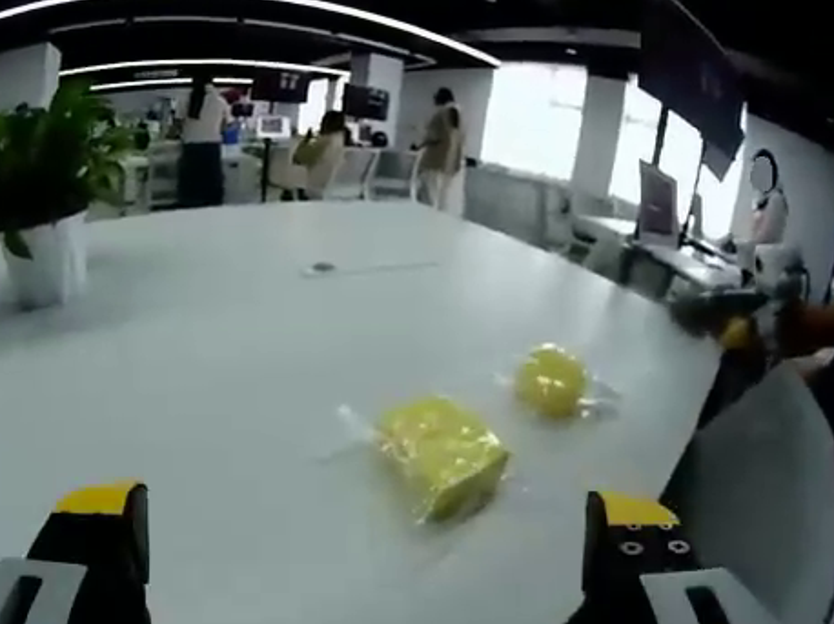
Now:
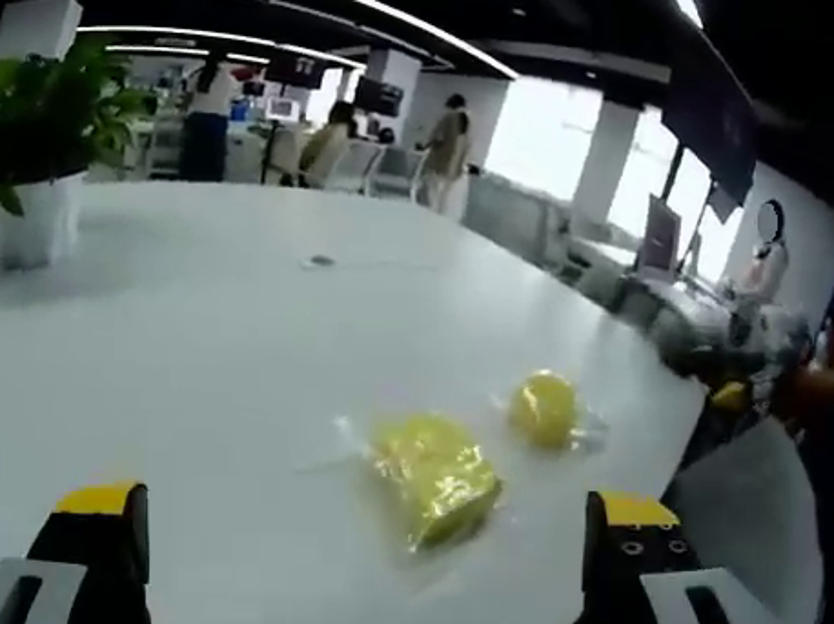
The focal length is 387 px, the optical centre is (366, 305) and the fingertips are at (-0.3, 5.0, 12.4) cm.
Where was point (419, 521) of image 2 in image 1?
[426, 496]
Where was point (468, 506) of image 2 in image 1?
[475, 478]
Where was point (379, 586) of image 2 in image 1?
[385, 569]
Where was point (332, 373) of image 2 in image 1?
[334, 371]
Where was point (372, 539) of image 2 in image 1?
[379, 521]
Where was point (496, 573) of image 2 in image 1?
[506, 545]
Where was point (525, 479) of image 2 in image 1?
[534, 449]
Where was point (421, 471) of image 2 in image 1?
[426, 448]
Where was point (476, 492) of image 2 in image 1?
[482, 464]
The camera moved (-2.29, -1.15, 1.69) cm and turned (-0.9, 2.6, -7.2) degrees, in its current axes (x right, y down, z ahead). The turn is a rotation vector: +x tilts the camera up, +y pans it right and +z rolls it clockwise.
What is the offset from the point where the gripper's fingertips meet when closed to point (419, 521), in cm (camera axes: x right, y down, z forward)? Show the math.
In image 1: (426, 496)
Lens distortion: too large to triangulate
Estimated depth ~ 22.1 cm
Right of the camera ~ 3.4 cm
Down from the camera ~ 14.0 cm
From the fingertips = (right, down, depth) - fingertips = (3.4, 14.0, 22.1) - (-0.3, 5.0, 12.4) = (3.7, 9.0, 9.7) cm
Is that point where the fingertips would close? no
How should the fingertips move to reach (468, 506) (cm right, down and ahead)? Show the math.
In image 1: (475, 478)
Lens distortion: too large to triangulate
Estimated depth ~ 22.9 cm
Right of the camera ~ 6.9 cm
Down from the camera ~ 13.6 cm
From the fingertips = (right, down, depth) - fingertips = (6.9, 13.6, 22.9) - (-0.3, 5.0, 12.4) = (7.2, 8.6, 10.5) cm
Is that point where the fingertips would close? no
